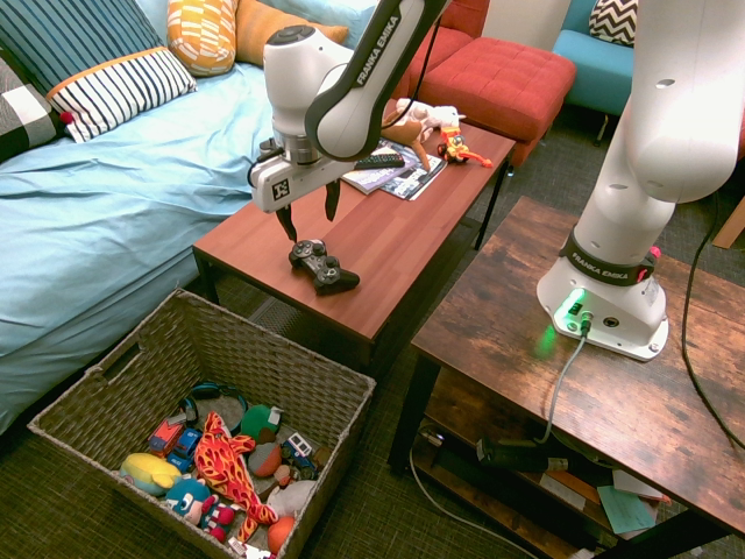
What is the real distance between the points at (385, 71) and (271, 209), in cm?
30.5
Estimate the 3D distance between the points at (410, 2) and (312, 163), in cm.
30.1
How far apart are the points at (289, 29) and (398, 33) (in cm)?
19.7
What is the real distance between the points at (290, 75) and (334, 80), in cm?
6.7
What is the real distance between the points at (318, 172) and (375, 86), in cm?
25.4
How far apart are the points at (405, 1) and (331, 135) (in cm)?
16.8
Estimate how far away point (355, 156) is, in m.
0.595
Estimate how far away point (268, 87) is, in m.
0.642
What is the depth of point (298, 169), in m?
0.734
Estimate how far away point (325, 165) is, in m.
0.772
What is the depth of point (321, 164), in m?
0.768
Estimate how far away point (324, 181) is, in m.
0.789
